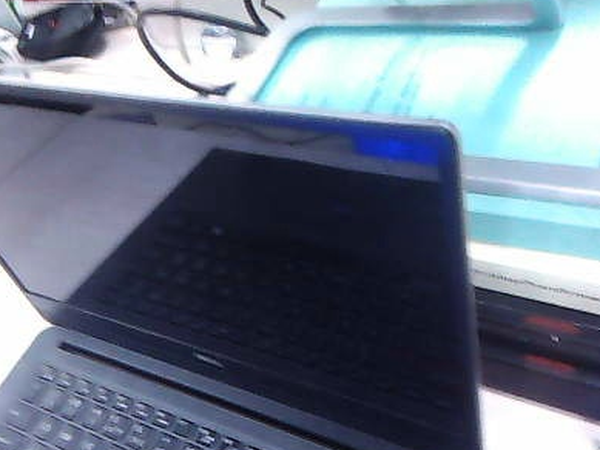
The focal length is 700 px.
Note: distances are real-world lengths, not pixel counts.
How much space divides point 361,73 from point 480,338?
0.182m

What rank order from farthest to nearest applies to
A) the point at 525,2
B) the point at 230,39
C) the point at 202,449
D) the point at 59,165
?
the point at 230,39
the point at 525,2
the point at 202,449
the point at 59,165

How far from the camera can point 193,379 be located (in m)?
0.435

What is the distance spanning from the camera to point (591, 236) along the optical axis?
0.346 metres

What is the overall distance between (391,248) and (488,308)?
14.6 centimetres

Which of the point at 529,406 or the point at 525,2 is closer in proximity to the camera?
the point at 529,406

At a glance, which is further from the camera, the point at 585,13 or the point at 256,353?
the point at 585,13

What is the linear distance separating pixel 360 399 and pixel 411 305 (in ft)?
0.323

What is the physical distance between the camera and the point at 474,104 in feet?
1.342

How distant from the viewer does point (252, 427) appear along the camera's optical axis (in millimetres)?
404

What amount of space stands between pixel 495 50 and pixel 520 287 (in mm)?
147

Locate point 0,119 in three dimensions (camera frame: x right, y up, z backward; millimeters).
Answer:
(-136, 48, -315)

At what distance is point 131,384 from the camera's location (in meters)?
0.446

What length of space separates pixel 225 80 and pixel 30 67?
26.1 centimetres

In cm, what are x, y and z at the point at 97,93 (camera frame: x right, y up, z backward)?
(-7.8, 5.1, -27.0)

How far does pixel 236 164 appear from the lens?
0.262m

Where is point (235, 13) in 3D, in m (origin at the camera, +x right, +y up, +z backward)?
(-0.061, 0.196, -0.662)

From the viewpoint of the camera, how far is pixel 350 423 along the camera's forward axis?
384 mm

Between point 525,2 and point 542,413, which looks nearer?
point 542,413

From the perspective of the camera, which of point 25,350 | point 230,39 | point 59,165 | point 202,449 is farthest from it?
point 230,39

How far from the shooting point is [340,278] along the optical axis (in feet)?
0.948

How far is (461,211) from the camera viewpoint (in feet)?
0.757

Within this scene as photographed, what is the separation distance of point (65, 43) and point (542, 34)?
512mm
